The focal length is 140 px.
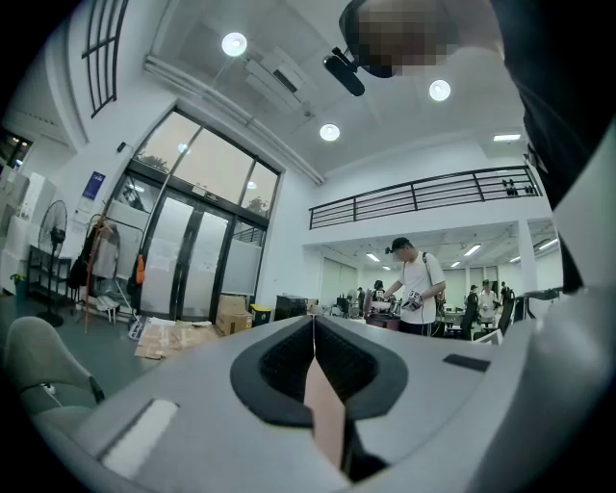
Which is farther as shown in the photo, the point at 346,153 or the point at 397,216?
the point at 346,153

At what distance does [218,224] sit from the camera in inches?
108.06

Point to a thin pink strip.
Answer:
(326,425)

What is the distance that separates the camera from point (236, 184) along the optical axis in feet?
10.18

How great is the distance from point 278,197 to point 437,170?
3.95 metres

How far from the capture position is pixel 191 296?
2191mm

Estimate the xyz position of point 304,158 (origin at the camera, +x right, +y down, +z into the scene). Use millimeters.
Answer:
(-146, -2751, 4199)

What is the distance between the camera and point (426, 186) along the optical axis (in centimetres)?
254.7

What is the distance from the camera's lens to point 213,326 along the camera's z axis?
7.409 ft

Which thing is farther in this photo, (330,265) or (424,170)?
(330,265)

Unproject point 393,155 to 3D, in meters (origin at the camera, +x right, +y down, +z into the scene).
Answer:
(2.286, -2.447, 3.270)

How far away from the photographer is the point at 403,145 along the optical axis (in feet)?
9.81

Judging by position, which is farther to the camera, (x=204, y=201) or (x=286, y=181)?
(x=286, y=181)

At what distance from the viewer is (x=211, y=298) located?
2.48 meters

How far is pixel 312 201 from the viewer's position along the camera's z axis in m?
4.67

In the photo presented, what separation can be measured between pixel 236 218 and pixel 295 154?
7.782 ft

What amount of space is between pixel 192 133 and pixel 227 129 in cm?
81.2

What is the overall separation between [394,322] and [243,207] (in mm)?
3522
